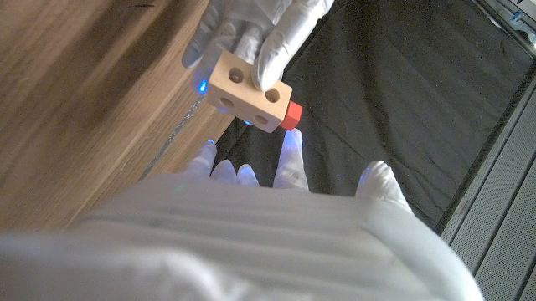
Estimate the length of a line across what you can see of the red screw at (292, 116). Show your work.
Real size ≈ 2.4 cm
Endpoints: (287, 130), (297, 104)
Apparent size = √((297 - 287)² + (130 - 104)²) = 28 px
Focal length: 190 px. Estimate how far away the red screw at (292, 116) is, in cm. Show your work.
Depth = focal length · real size / apparent size = 190 · 2.4 / 28 = 16.3 cm
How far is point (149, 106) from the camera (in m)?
0.275
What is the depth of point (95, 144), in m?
0.233
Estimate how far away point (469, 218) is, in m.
1.197
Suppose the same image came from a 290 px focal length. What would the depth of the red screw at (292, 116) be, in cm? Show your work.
Depth = focal length · real size / apparent size = 290 · 2.4 / 28 = 24.9 cm
